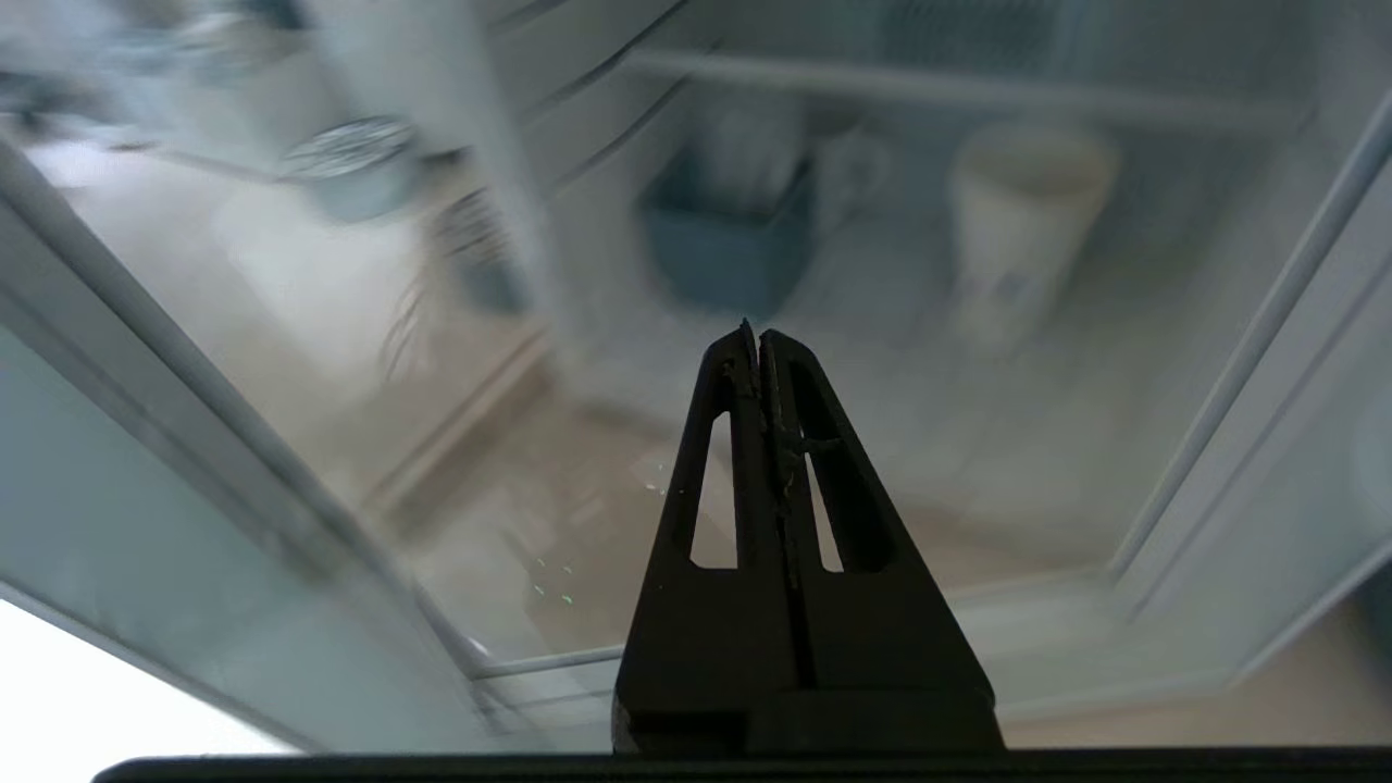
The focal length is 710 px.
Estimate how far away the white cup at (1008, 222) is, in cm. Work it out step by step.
True size ≈ 12.8 cm
Opposite edges: (955, 329), (1058, 124)
Apparent size = √((1058 − 955)² + (329 − 124)²) = 229 px
Distance from the camera = focal length × true size ÷ apparent size = 710 × 12.8 ÷ 229 = 39.7 cm
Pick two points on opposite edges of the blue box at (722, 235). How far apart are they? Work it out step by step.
True size ≈ 10.8 cm
Opposite edges: (645, 227), (810, 246)
Apparent size = √((810 − 645)² + (246 − 227)²) = 166 px
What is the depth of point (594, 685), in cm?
36.3
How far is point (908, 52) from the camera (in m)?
0.418
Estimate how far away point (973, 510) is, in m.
0.349
